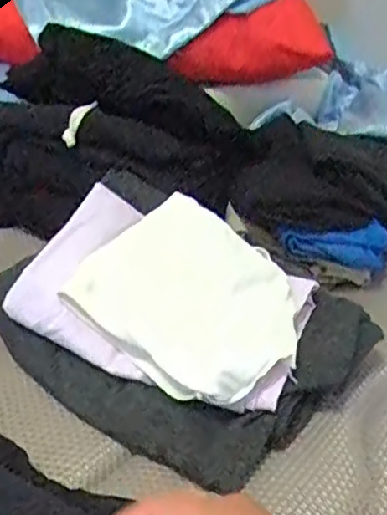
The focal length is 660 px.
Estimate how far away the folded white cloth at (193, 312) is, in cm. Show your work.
Edge pixels: (135, 223), (293, 367)
Actual size ≈ 16.2 cm
Size in pixels = √((293 − 135)² + (367 − 223)²) = 214 px
Depth = focal length × actual size ÷ size in pixels = 660 × 16.2 ÷ 214 = 50.0 cm
